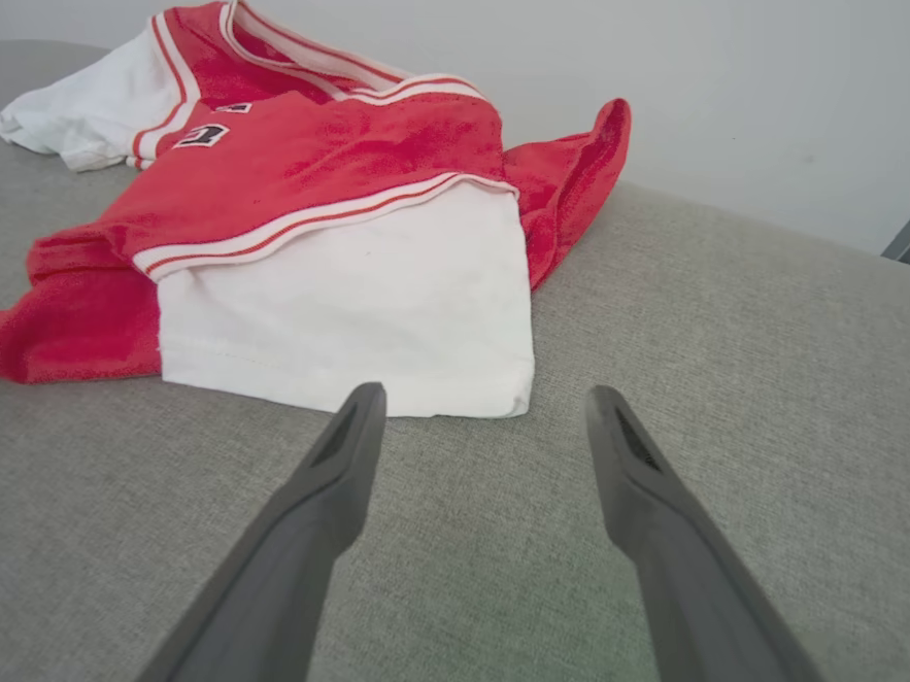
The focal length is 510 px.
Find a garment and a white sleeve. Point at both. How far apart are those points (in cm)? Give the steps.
Garment: at (336, 237), depth ~ 21.4 cm
White sleeve: at (79, 118), depth ~ 28.1 cm
Offset in the image plane ~ 18.7 cm
Depth offset = 28.1 - 21.4 = 6.7 cm
Distance = sqrt(offset in the image plane**2 + depth offset**2) = sqrt(18.7**2 + 6.7**2) = 19.9 cm
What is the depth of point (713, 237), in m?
0.28
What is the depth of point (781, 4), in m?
0.37
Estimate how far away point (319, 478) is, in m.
0.08
